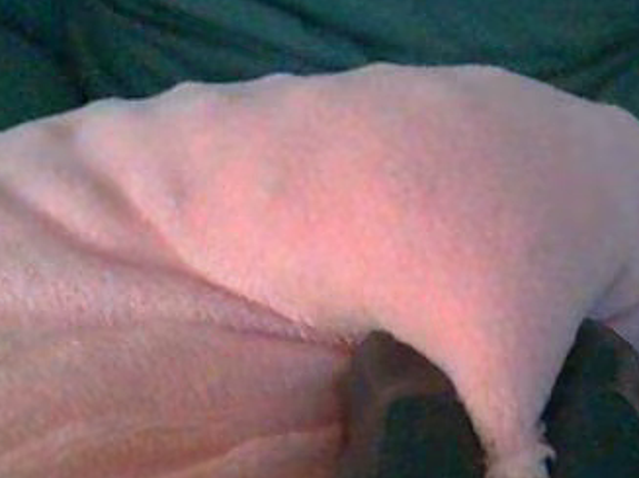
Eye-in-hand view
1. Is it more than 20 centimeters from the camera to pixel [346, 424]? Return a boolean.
False
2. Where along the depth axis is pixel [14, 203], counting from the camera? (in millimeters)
About 127 millimeters from the camera.
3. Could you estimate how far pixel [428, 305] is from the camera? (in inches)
About 3.2 inches.
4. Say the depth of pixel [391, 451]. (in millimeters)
Roughly 66 millimeters.
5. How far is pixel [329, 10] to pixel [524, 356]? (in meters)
roughly 0.553 meters
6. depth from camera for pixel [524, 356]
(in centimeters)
Somewhere near 7.2 centimeters.
